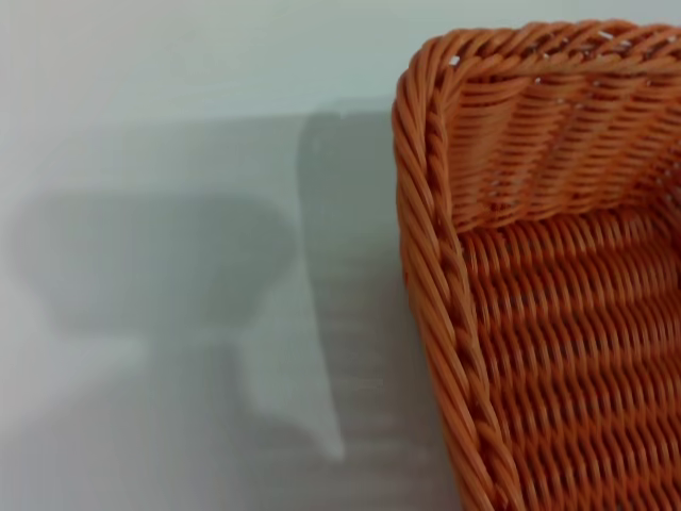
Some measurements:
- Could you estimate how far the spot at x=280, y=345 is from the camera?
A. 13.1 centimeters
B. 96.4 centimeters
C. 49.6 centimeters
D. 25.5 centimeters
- D. 25.5 centimeters
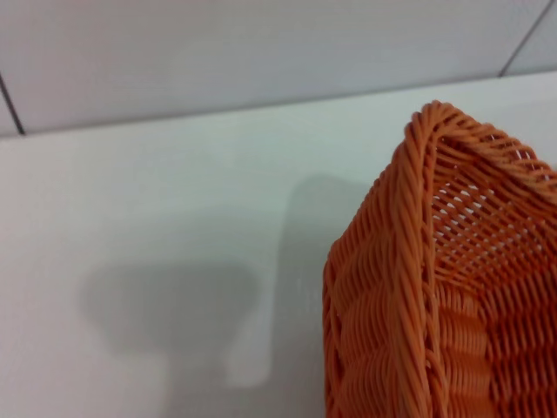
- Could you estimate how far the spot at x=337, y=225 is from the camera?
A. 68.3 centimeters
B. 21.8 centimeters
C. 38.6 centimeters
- C. 38.6 centimeters
